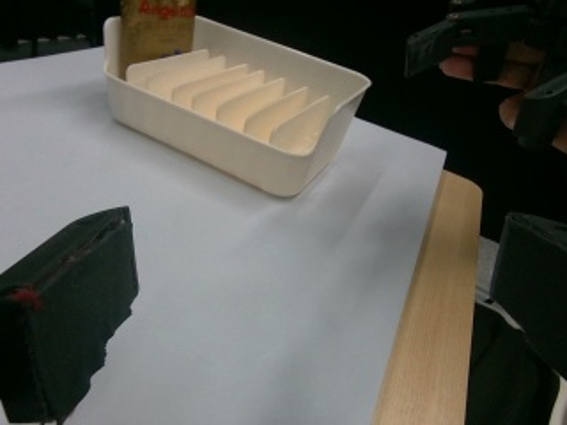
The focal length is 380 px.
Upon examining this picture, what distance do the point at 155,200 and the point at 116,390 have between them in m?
0.153

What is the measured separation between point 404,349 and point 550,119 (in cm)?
16.5

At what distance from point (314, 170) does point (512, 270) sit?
0.271 m

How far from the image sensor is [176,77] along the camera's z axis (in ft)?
1.222

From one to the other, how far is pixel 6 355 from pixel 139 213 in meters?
0.237

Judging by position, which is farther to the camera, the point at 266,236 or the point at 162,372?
the point at 266,236

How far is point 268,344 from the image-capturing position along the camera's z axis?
8.65 inches

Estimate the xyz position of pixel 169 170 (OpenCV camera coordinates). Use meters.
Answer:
(-0.101, -0.037, 0.336)

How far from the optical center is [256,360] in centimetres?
21.0

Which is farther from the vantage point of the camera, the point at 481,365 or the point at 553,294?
the point at 481,365

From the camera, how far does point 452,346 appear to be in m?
0.277

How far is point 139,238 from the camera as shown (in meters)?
0.263

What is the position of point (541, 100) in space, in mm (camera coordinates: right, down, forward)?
(125, -55, 187)

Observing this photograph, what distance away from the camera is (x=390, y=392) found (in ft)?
0.769

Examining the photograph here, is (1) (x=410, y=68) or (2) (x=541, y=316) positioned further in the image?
(1) (x=410, y=68)

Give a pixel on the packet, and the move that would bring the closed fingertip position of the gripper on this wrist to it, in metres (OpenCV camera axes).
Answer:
[155,20], offset (-0.133, -0.192, 0.253)

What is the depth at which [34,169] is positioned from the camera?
0.295m

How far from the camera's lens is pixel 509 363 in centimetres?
32.2

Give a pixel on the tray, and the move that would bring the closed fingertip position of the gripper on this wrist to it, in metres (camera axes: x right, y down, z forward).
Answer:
(257, 154), offset (-0.030, -0.054, 0.201)
